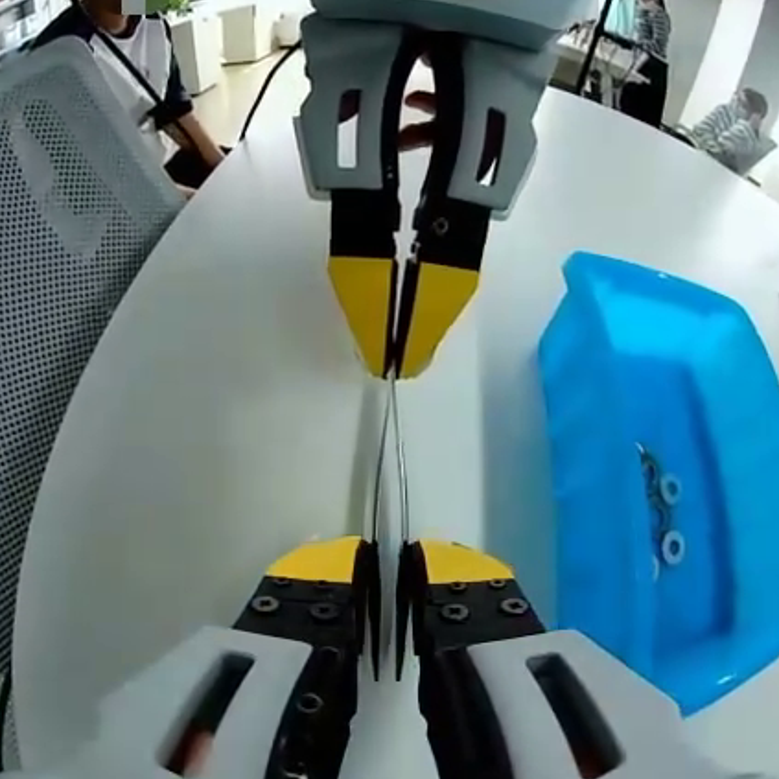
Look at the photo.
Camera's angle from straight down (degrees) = 30
